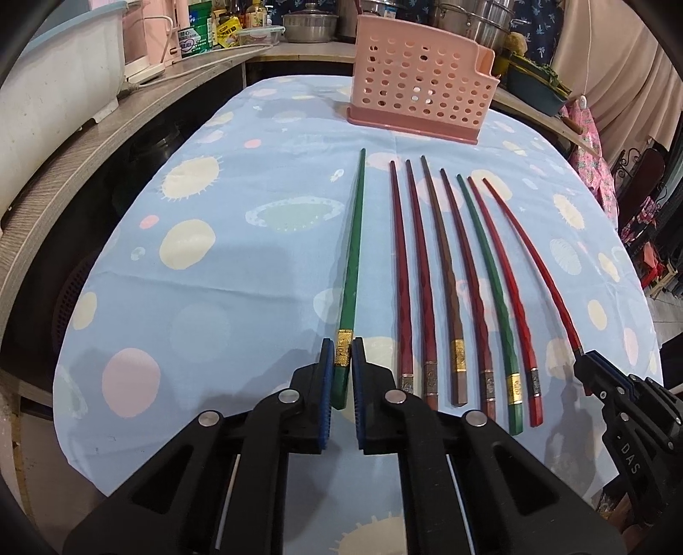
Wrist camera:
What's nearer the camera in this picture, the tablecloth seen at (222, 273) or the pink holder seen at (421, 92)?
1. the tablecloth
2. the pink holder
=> 1
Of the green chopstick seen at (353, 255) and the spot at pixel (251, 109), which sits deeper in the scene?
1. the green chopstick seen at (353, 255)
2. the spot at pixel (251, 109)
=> 2
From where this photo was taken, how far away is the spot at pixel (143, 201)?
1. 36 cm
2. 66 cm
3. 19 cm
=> 3
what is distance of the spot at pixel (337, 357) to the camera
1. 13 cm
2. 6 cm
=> 1
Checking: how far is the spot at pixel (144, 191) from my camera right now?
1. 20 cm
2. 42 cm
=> 1
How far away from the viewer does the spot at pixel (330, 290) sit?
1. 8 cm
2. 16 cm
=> 2
